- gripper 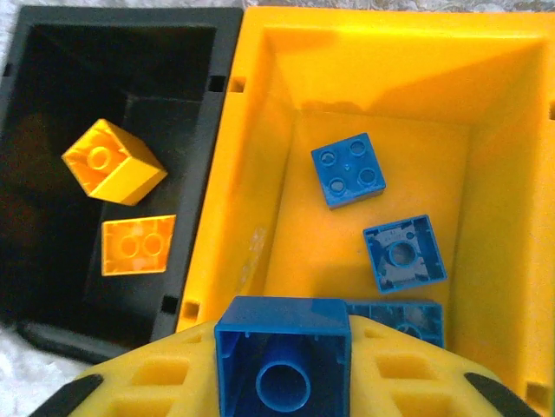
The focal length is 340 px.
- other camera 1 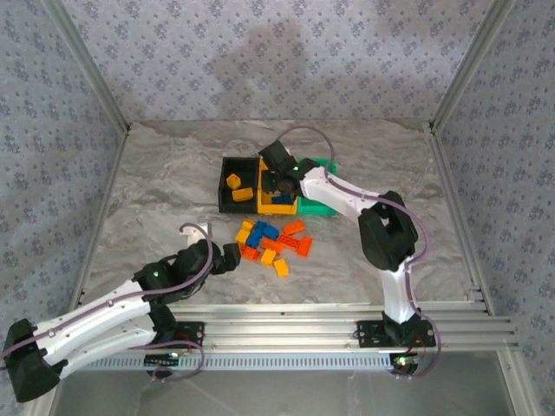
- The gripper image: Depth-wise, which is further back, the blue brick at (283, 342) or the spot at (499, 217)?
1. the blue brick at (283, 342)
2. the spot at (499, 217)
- 2
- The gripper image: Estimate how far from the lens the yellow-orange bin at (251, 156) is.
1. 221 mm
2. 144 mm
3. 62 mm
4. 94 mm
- 2
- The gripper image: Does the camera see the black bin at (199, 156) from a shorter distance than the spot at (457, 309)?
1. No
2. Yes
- 2
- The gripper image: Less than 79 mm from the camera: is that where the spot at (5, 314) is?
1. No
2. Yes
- 1
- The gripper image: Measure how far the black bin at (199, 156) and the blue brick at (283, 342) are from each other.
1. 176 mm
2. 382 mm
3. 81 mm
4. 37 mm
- 3
